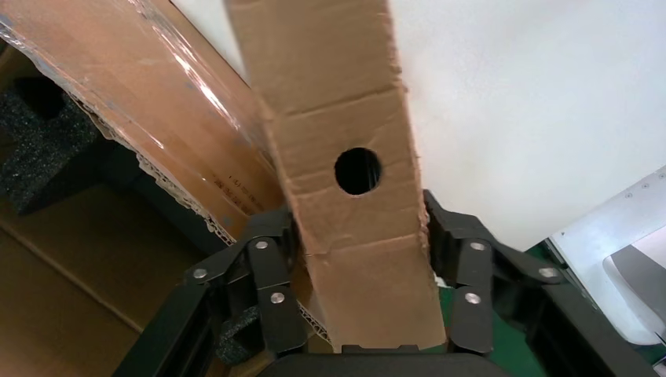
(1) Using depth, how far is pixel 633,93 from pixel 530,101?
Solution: Roughly 109 mm.
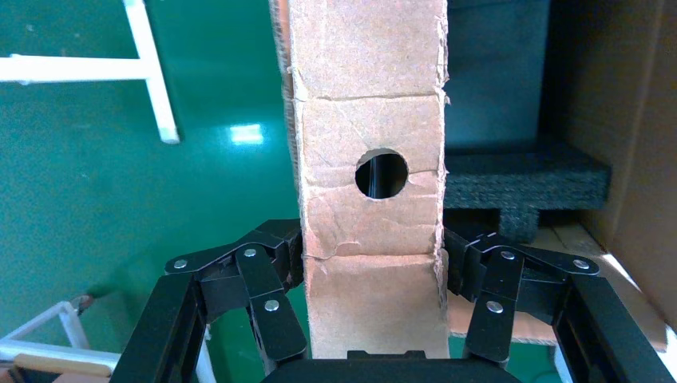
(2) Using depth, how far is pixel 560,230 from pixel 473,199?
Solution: Roughly 117 mm.
